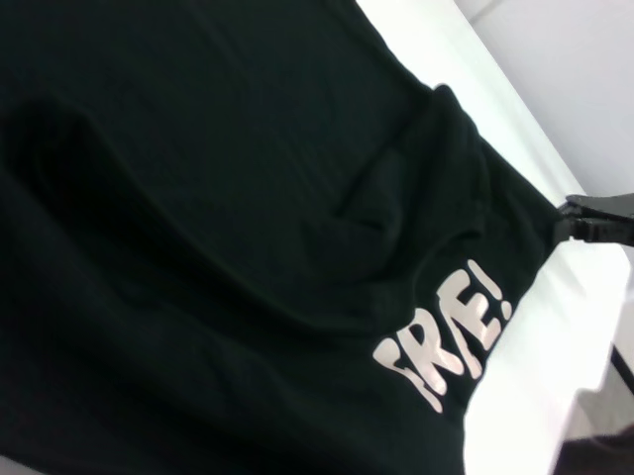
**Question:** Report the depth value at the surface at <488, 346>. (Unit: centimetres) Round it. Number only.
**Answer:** 42

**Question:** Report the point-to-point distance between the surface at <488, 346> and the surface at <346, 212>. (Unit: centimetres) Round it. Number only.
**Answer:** 14

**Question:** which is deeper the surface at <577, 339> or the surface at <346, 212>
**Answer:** surface at <577, 339>

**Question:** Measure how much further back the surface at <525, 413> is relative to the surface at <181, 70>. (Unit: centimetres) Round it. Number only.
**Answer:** 6

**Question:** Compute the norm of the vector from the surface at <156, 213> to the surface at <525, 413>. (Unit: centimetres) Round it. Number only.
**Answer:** 30

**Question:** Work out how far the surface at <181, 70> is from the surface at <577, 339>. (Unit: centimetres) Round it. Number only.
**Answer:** 42

